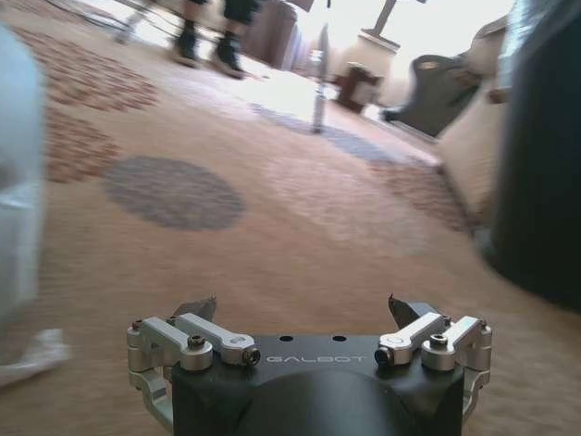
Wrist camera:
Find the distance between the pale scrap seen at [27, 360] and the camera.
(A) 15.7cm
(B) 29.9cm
B
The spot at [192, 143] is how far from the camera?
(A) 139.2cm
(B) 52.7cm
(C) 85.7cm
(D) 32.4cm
C
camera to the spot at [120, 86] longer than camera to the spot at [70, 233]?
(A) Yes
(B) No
A
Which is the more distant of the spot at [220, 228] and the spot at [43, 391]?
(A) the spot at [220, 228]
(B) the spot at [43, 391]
A
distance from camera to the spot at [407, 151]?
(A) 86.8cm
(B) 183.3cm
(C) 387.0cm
B
